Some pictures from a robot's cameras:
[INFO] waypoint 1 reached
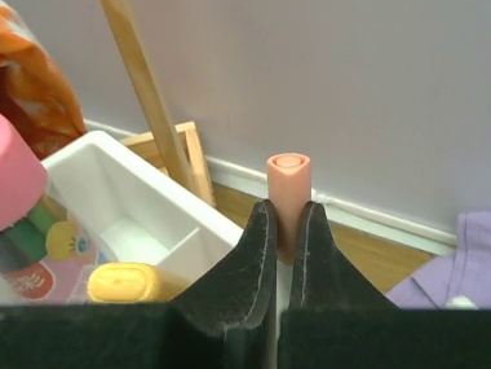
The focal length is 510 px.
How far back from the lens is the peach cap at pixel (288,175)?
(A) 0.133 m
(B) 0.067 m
(A) 0.133 m

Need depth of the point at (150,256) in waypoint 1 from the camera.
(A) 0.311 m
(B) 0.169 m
(A) 0.311 m

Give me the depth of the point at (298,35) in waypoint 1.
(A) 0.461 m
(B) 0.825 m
(A) 0.461 m

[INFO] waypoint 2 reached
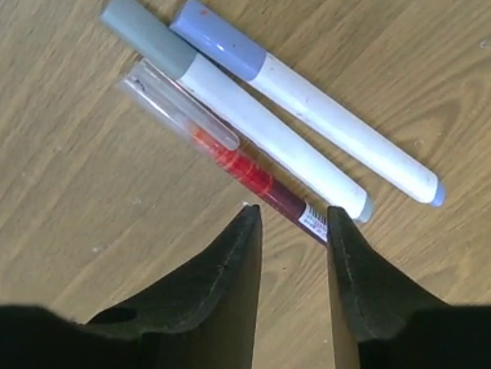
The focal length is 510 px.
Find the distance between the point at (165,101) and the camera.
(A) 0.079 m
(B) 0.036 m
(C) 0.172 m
(C) 0.172 m

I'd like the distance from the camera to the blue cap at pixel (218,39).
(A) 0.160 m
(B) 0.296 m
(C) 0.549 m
(A) 0.160 m

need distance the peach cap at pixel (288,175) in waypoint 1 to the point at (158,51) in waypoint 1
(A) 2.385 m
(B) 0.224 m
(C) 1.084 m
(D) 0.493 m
(D) 0.493 m

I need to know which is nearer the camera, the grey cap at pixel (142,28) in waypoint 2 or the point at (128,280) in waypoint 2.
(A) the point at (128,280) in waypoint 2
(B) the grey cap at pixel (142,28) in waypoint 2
(B) the grey cap at pixel (142,28) in waypoint 2

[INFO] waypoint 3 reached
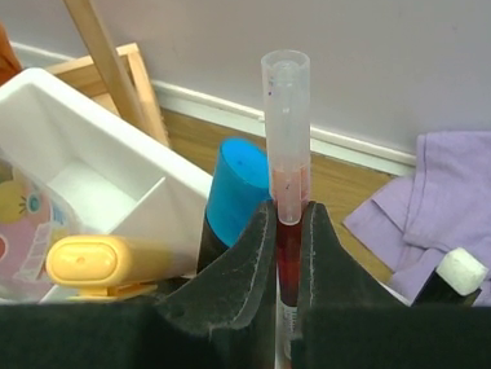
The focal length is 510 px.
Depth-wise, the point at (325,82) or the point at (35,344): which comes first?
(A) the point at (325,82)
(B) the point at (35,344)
(B) the point at (35,344)

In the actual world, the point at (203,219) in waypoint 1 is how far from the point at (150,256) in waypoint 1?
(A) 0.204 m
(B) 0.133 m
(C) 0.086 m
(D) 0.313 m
(C) 0.086 m

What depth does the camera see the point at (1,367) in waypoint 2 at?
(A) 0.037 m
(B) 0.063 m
(A) 0.037 m

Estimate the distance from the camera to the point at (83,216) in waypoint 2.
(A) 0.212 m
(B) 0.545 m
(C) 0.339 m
(A) 0.212 m

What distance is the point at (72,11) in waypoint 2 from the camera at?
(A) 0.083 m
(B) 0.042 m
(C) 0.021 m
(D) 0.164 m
(D) 0.164 m

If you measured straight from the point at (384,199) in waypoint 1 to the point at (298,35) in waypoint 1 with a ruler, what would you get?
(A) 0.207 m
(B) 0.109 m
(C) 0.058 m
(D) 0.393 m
(A) 0.207 m

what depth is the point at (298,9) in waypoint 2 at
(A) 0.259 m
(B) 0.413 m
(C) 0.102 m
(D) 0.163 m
(D) 0.163 m

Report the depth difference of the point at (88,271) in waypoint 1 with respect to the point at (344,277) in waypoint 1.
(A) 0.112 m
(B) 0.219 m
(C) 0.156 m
(C) 0.156 m

